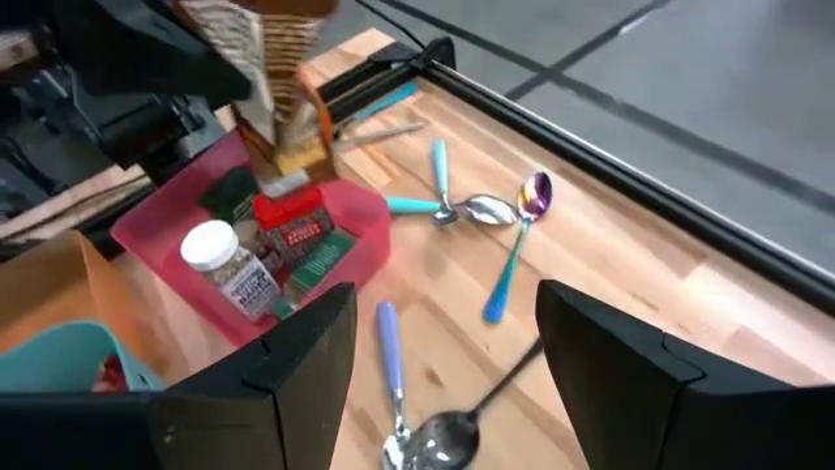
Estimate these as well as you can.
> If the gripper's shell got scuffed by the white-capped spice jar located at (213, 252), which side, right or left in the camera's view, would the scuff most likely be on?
left
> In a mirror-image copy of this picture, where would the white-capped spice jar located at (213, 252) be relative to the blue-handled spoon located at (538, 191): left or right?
right
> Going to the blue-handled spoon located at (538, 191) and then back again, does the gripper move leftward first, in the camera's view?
no
